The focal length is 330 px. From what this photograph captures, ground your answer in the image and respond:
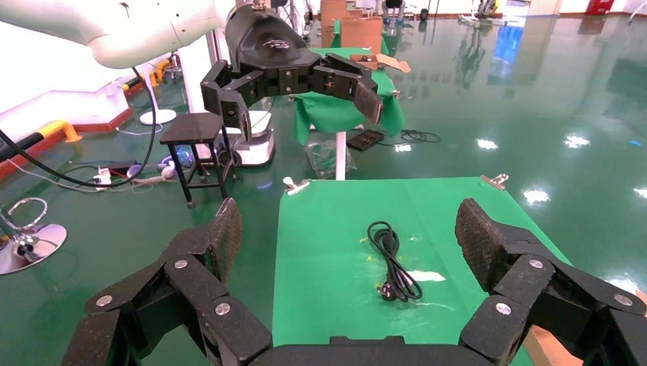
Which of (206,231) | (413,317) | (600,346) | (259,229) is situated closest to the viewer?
(600,346)

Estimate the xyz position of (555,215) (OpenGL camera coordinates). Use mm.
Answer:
(1268, -158, -1819)

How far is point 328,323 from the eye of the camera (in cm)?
54.9

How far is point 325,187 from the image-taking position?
0.88 meters

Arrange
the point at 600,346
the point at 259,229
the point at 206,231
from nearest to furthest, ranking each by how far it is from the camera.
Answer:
the point at 600,346, the point at 206,231, the point at 259,229

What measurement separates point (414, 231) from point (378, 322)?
9.66 inches

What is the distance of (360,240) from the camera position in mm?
713

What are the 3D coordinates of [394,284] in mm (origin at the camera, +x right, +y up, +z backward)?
(124, -175, -598)

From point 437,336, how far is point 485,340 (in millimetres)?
521

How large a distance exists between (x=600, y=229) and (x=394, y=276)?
1716 millimetres

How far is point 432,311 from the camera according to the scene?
22.25 inches

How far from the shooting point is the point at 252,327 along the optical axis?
0.247ft

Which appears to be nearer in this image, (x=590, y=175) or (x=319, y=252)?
(x=319, y=252)

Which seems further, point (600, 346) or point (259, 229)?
point (259, 229)

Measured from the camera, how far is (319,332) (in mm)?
538

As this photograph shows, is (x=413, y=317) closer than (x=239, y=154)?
Yes

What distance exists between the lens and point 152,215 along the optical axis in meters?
1.82

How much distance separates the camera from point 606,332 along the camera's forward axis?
82mm

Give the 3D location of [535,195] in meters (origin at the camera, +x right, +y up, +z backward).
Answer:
(1.251, -0.053, -1.965)

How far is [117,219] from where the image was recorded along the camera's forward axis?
180.9cm

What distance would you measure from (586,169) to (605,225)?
1.973 feet

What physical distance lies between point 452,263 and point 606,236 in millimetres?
1556

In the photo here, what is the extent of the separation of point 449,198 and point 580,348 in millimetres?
775
